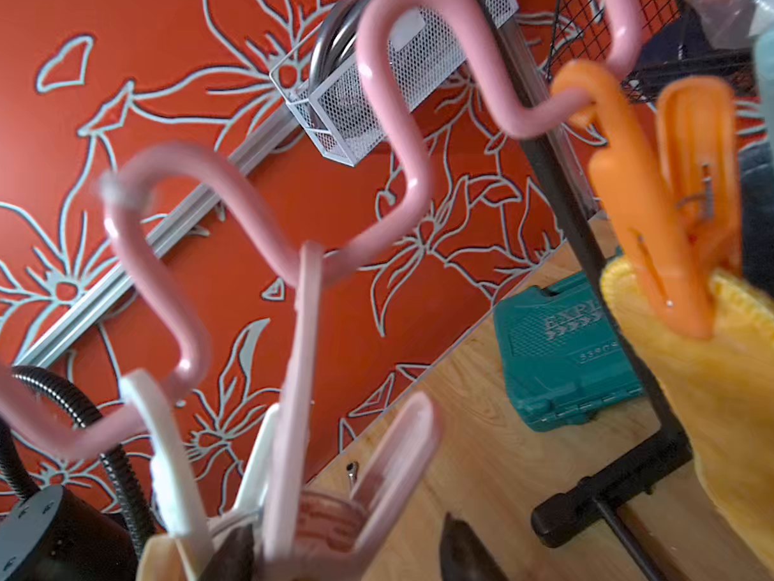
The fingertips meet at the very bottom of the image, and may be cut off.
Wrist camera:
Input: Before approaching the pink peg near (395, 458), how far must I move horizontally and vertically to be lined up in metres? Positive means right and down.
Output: (+0.011, -0.008)
